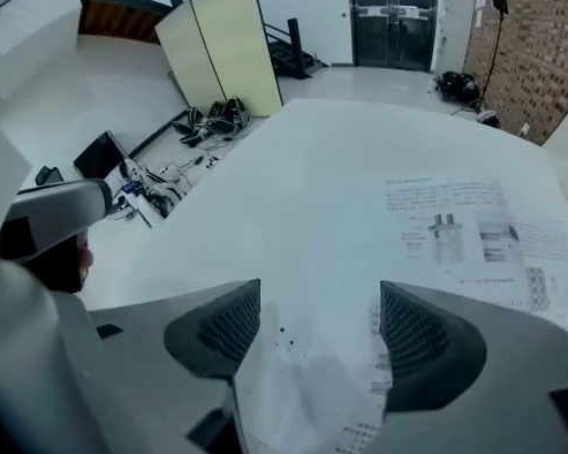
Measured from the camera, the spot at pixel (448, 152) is 16.4cm away.
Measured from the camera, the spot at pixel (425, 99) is 156.2cm away.
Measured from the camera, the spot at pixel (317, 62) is 318.1cm away.
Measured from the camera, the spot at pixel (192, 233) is 21.7cm away.
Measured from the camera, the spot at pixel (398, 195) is 16.0cm away.
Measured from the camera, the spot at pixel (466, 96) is 118.1cm away.
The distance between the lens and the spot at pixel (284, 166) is 23.7cm.
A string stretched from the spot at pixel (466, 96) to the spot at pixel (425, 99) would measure 66.1cm.
